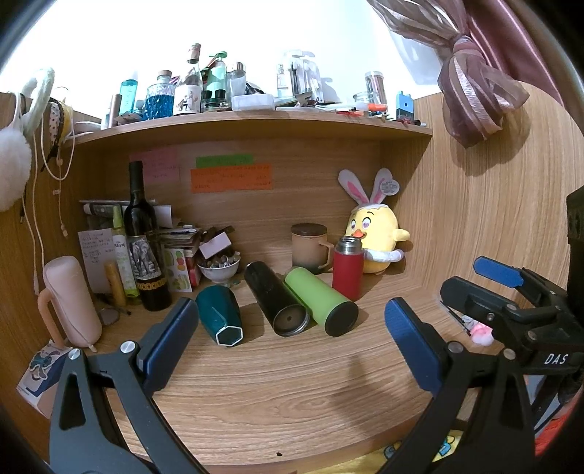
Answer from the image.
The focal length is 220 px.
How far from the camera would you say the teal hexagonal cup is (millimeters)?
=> It's about 308 mm away.
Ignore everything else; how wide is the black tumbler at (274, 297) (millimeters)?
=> It's about 59 mm across.
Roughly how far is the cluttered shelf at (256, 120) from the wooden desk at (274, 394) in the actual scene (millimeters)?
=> Around 400 mm, point to point.
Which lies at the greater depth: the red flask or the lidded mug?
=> The lidded mug, I'd say.
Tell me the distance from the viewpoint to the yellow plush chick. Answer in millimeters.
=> About 503 mm from the camera.
